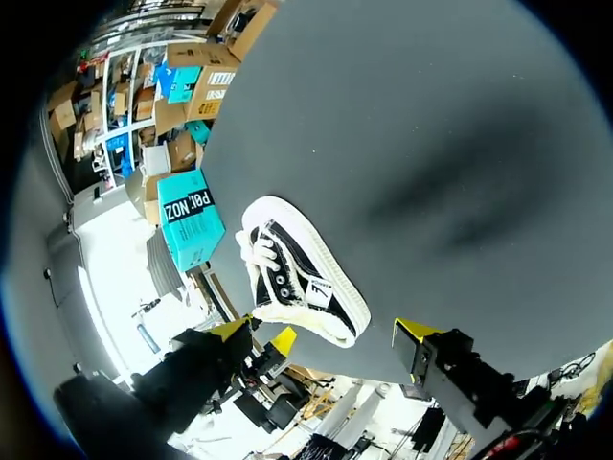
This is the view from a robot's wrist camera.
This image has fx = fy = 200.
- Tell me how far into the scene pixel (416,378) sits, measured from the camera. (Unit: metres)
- Approx. 0.072 metres
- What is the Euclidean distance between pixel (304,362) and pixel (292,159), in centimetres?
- Approx. 53.6 centimetres
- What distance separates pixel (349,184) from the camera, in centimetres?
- Approx. 22.1 centimetres
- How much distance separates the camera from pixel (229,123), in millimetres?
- Approx. 333 millimetres
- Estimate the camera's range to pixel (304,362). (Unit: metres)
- Approx. 0.523 metres
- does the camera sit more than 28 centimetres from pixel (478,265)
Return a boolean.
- False
